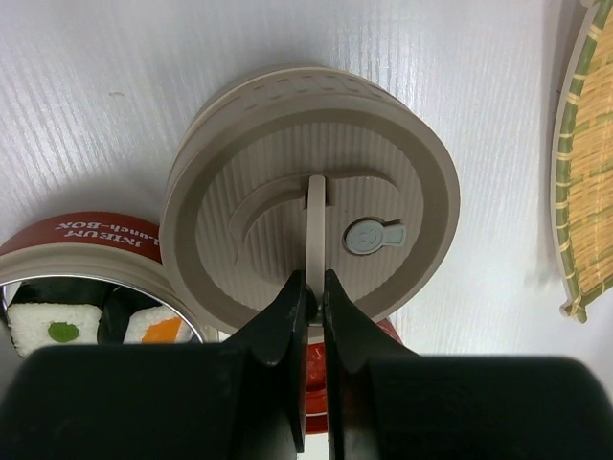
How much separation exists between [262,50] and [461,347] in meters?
0.259

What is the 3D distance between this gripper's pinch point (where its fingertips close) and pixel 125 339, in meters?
0.094

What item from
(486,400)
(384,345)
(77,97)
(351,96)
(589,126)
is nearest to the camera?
(486,400)

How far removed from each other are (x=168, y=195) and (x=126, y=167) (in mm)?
68

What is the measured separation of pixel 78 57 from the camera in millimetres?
152

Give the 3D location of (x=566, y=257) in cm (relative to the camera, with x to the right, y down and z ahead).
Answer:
(16.8, 1.8, 24.4)

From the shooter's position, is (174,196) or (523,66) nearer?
(174,196)

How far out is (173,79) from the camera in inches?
6.41

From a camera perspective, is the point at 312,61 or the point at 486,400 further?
the point at 312,61

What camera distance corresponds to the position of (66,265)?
0.473 ft

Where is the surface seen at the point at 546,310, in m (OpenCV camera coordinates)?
(0.187, 0.064, 0.295)

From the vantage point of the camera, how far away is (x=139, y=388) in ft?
0.105

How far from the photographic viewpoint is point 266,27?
160 mm

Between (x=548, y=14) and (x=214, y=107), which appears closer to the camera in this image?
(x=214, y=107)

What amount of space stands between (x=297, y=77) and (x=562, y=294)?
27.7cm

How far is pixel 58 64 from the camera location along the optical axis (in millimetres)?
152

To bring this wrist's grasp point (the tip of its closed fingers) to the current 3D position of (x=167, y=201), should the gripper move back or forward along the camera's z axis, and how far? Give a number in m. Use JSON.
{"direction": "back", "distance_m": 0.023}

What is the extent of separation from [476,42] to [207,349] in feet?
0.652

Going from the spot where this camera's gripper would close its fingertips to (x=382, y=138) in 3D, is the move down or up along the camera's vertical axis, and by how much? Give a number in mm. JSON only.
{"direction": "up", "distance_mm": 51}

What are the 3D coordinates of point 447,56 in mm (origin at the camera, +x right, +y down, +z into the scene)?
(66, -85, 180)

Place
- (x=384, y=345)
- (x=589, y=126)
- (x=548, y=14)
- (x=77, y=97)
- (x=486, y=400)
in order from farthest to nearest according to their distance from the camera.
(x=589, y=126)
(x=548, y=14)
(x=77, y=97)
(x=384, y=345)
(x=486, y=400)

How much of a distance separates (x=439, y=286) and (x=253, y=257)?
6.34 inches

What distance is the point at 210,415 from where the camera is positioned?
0.031 metres

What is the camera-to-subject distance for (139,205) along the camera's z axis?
0.188m

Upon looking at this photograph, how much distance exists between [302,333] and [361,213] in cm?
6.6

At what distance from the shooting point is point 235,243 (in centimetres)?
14.0

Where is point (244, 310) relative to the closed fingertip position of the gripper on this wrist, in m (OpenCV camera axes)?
(-0.029, 0.014, 0.008)
